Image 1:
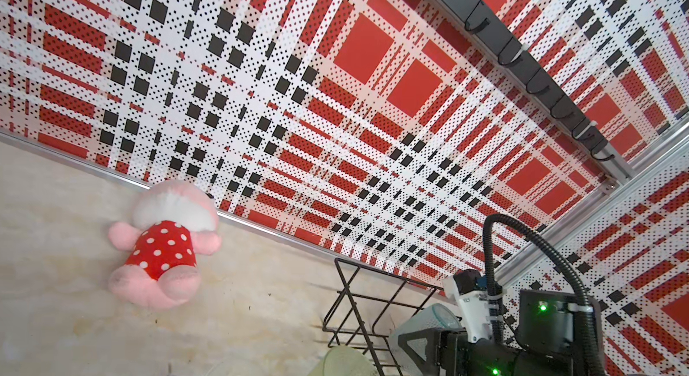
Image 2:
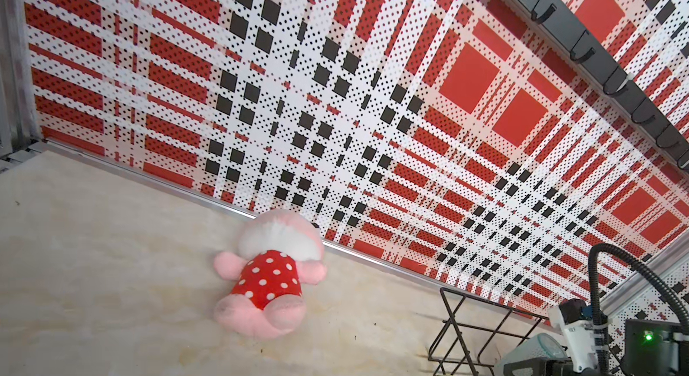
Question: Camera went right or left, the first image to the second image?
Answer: Left

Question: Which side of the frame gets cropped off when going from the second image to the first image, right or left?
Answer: Left

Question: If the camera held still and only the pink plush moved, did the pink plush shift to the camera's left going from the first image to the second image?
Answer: No

